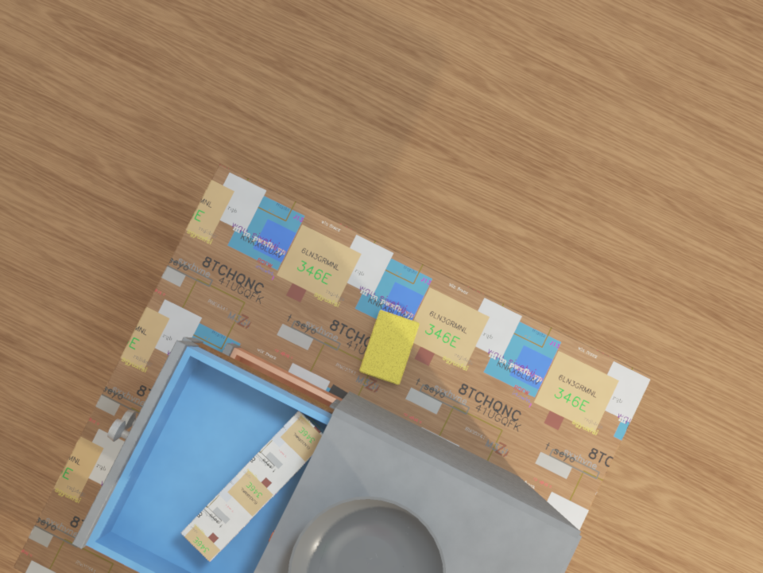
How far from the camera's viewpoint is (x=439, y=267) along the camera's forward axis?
2280mm

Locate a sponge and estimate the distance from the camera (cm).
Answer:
[389, 347], 154.8 cm

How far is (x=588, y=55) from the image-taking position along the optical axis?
231.6 cm

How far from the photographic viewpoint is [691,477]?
224.5cm

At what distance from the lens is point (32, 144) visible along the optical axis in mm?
2300

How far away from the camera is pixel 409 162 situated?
2297 millimetres

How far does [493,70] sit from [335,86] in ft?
1.265

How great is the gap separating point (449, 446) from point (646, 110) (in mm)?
1217

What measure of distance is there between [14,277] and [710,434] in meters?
1.693

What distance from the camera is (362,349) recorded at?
157.3 cm

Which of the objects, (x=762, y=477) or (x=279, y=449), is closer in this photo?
(x=279, y=449)

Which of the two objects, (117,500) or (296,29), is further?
(296,29)

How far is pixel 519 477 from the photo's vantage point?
1549 mm

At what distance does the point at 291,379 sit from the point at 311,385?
40 millimetres

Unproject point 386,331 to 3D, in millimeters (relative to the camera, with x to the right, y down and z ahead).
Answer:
(8, 73, 1549)

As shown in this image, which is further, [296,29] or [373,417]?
[296,29]

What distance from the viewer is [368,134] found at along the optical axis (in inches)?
90.64

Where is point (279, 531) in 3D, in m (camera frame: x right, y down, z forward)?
(-0.116, 0.277, 1.081)
